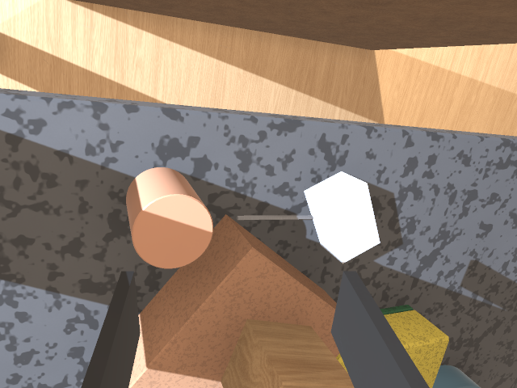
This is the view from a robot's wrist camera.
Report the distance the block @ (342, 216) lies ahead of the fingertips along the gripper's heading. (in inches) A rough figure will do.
4
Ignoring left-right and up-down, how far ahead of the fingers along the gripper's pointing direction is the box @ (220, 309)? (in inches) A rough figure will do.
2
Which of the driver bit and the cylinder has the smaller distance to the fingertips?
cylinder
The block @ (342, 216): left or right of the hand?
right
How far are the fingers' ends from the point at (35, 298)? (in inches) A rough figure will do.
6
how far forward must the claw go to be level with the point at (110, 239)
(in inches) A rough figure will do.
3
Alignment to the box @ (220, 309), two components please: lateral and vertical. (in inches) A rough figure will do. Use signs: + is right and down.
0, 2
